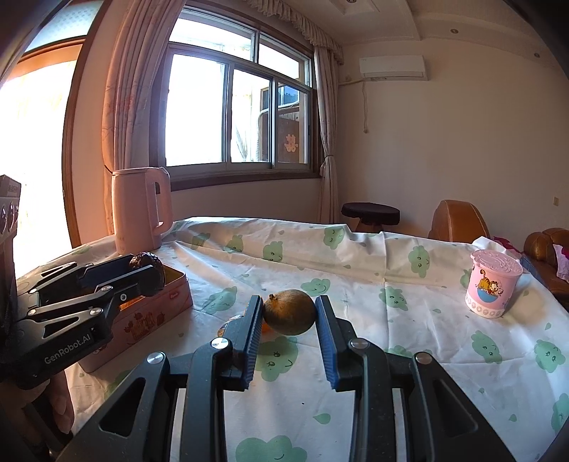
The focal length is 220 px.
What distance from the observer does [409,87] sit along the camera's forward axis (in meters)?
1.658

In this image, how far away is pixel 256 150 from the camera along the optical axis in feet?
5.790

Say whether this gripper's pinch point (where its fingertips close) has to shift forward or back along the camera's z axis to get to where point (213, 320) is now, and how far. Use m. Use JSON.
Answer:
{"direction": "forward", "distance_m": 0.128}

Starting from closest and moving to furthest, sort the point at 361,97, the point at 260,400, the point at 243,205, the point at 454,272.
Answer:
the point at 260,400
the point at 454,272
the point at 243,205
the point at 361,97

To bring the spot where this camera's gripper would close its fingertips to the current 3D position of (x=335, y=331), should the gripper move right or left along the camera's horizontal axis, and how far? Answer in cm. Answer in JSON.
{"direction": "right", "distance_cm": 1.9}

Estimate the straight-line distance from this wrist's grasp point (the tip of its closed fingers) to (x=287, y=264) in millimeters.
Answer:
292

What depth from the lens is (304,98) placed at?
201.3 centimetres

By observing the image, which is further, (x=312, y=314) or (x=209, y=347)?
(x=312, y=314)

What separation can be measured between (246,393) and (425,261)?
35.6 cm

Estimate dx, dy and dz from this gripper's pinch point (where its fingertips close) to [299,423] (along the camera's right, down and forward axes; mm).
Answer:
(9, 106, 2)

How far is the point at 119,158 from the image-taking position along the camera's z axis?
2.546ft

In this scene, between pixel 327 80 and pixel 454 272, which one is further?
pixel 327 80

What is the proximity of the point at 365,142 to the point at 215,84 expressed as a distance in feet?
5.692

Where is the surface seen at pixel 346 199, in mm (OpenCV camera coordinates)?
(717, -556, 2538)

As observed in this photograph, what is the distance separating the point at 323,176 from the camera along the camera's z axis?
7.582ft

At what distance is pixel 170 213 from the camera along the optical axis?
47.4 centimetres

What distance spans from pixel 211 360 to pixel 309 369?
0.155 m

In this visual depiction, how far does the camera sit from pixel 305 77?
6.509 ft

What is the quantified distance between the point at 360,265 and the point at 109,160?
117.0cm

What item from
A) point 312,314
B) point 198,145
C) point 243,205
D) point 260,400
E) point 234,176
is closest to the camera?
point 312,314

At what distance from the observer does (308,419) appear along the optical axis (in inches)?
5.29

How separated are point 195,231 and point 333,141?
2.130m

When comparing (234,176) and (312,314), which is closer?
(312,314)

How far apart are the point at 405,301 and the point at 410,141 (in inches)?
90.61

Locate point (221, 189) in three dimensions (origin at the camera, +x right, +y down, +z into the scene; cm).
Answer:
(-46.2, -38.6, 144.9)

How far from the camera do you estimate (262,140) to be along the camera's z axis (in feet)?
5.875

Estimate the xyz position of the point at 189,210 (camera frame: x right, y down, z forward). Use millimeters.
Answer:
(-628, -220, 1298)
